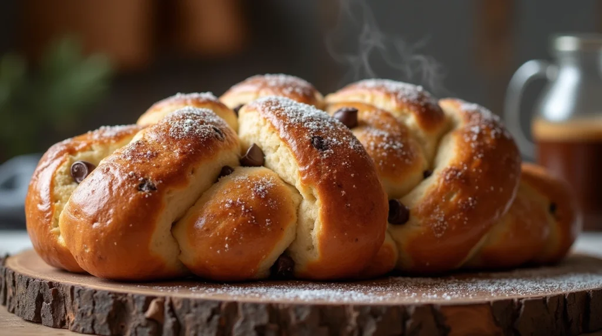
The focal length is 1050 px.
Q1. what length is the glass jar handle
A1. 81 mm

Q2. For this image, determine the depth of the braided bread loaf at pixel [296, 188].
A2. 486 mm

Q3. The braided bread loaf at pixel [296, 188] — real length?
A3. 251 mm

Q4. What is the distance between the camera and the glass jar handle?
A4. 895 mm

